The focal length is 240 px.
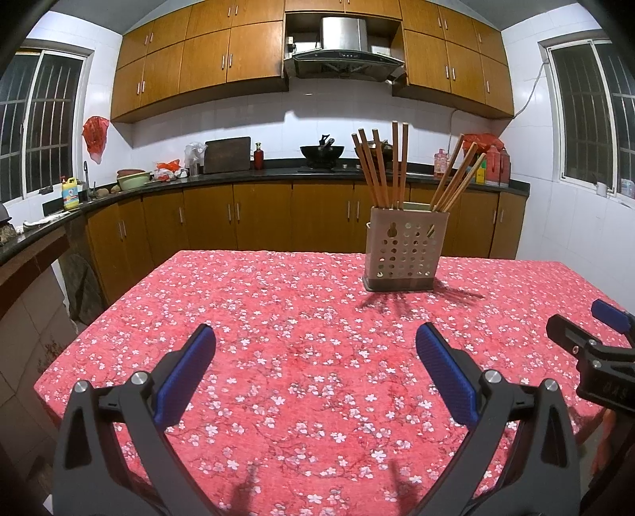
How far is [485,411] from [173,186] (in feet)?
5.928

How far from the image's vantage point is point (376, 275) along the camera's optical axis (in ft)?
1.325

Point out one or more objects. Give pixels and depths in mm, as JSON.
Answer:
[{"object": "table", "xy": [278, 302], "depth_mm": 376}]

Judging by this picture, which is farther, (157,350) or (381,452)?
(157,350)

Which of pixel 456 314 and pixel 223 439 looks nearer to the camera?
pixel 223 439

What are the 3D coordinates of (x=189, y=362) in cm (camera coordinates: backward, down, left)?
(-7.8, 4.0, 4.8)

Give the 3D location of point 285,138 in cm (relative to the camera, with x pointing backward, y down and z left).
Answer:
(-184.6, -100.5, 25.7)

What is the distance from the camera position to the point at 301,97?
171.5 centimetres

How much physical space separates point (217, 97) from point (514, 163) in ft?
8.800

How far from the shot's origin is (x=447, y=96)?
4.760 ft

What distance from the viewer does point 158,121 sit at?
1713 millimetres

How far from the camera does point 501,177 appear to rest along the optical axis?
159.5 cm

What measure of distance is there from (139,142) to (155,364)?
8.427 feet

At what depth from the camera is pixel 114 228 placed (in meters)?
1.161

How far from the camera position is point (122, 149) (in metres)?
1.637

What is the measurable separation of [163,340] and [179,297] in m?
0.116

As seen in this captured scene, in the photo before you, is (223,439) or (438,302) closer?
(223,439)

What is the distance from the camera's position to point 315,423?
0.184 meters
